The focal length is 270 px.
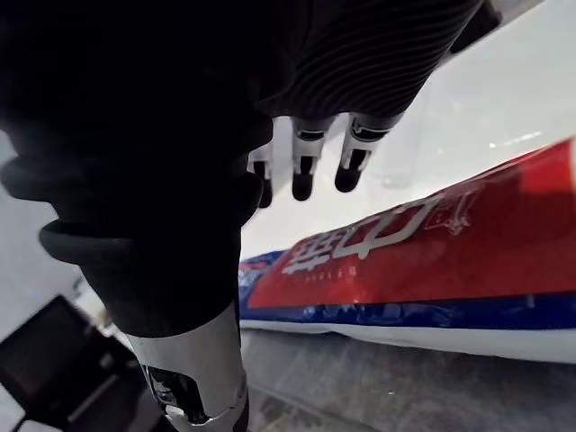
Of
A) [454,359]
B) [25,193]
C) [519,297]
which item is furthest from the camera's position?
[454,359]

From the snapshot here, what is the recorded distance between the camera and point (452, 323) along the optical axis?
114 mm

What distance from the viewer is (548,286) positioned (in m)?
0.092

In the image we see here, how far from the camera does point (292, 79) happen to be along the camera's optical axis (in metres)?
0.075

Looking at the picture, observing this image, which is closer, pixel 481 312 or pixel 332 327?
pixel 481 312

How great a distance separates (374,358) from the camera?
141 mm

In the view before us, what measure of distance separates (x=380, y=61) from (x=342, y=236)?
116 millimetres

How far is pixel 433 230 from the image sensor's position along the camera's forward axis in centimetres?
12.5

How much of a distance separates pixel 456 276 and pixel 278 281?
0.119 m

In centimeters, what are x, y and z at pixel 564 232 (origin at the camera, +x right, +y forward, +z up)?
(9.9, 9.3, -0.2)

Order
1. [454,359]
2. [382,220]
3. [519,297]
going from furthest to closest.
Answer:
[382,220]
[454,359]
[519,297]

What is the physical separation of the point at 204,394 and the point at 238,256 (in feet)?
0.149

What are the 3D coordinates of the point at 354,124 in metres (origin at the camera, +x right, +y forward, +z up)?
(0.038, 0.139, 0.052)

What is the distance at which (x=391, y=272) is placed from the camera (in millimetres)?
138

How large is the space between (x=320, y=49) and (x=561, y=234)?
10.3cm

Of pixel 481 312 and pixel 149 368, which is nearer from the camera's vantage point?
pixel 149 368

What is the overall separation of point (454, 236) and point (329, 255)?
0.270ft

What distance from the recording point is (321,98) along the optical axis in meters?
0.108

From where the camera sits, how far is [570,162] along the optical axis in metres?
0.097

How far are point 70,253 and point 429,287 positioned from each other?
0.433ft

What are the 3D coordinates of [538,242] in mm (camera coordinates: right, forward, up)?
(94, 98, -5)

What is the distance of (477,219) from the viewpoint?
0.373ft

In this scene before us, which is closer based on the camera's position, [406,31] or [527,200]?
[406,31]
